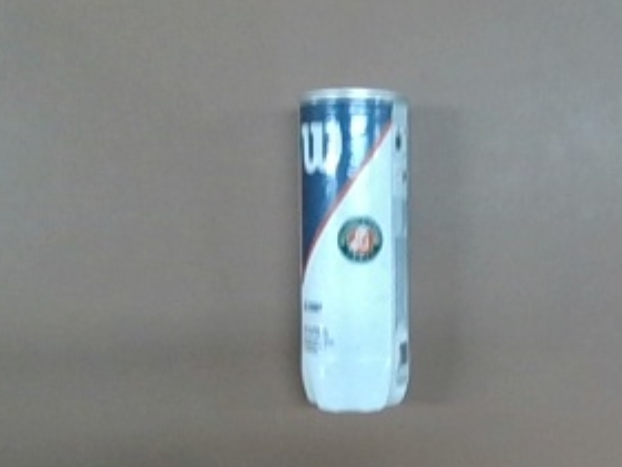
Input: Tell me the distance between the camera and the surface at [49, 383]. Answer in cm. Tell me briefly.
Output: Approximately 67.2 centimeters.
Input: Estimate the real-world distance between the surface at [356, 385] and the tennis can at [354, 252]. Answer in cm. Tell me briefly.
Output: Looks like 8.8 centimeters.
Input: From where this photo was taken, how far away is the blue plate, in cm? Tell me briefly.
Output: I can't see the blue plate here.
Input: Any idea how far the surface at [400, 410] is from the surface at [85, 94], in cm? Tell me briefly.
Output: About 32.4 centimeters, straight-line.
